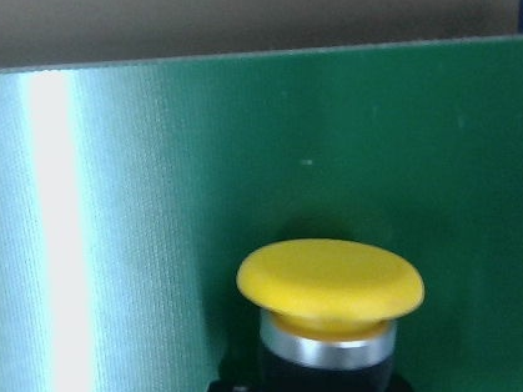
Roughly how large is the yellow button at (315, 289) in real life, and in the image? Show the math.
Real size: about 4.2 cm
Edge pixels: (240, 289), (422, 289)
Size in pixels = 422 - 240 = 182 px
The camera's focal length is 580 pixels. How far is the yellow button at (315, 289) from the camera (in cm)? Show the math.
Distance = focal length * real size / size in pixels = 580 * 4.2 / 182 = 13.4 cm
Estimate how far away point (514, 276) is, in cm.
14.4
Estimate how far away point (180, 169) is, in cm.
14.3
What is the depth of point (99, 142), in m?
0.143
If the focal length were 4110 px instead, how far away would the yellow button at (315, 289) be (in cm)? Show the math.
Distance = focal length * real size / size in pixels = 4110 * 4.2 / 182 = 94.8 cm
